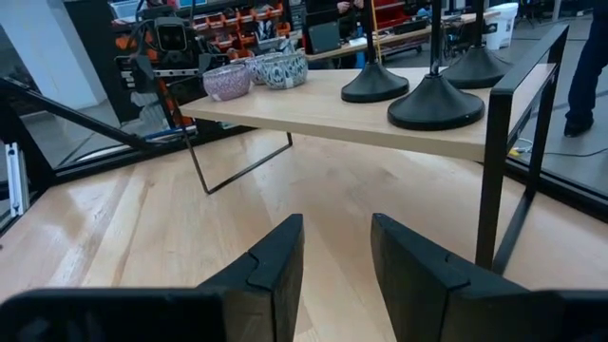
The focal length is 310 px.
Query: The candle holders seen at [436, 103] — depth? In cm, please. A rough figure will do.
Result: 21
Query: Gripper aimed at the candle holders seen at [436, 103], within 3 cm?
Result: No.
